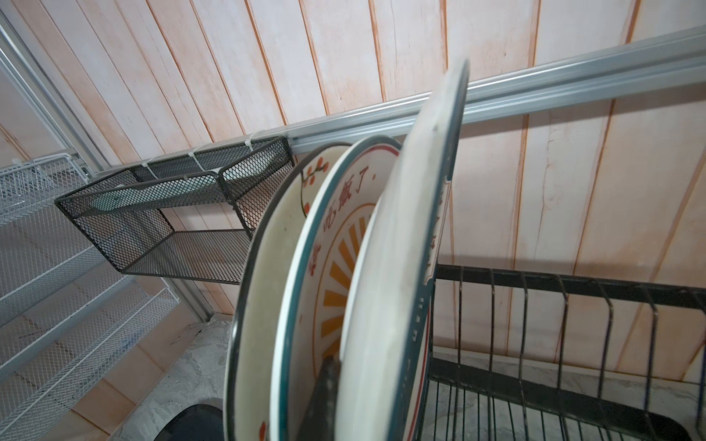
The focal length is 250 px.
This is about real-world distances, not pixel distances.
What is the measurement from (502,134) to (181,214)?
1.887 feet

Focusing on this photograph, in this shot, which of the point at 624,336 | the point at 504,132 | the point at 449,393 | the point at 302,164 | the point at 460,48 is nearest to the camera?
the point at 449,393

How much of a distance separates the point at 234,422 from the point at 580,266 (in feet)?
1.325

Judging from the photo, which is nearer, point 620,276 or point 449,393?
point 449,393

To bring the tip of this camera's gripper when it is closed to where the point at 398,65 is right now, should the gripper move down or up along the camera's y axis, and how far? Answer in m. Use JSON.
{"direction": "up", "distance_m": 0.215}

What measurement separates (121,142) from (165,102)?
0.157 metres

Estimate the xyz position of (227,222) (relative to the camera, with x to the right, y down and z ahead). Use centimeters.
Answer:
(-23.3, -0.9, 48.8)

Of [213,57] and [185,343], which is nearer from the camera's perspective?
[213,57]

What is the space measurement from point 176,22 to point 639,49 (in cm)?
47.0

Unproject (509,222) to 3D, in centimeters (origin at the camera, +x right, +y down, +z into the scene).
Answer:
(20.6, -0.6, 31.2)

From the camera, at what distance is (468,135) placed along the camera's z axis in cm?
27.9

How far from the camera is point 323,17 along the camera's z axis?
26.8 centimetres

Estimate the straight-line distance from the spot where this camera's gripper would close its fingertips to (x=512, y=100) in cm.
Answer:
24.9

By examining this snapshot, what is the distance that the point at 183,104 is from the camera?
37.9cm

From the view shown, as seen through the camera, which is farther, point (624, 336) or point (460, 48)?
point (624, 336)

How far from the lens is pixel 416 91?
274 mm

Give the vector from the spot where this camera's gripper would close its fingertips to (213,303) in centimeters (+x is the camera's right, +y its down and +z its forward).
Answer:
(-35.2, 13.8, 56.9)

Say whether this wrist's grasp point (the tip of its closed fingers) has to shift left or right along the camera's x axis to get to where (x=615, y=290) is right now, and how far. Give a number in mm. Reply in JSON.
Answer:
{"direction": "right", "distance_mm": 207}

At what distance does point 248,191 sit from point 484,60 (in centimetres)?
26.1

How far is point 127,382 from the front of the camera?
54.0 cm

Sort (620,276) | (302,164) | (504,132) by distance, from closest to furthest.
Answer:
(302,164)
(504,132)
(620,276)

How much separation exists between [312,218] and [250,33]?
32.3 cm

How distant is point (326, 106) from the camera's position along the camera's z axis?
31.5cm

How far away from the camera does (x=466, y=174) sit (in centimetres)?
30.0

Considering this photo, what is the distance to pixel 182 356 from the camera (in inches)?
22.61

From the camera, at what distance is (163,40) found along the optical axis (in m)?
0.338

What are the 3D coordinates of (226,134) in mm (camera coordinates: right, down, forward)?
(-185, -134, 384)
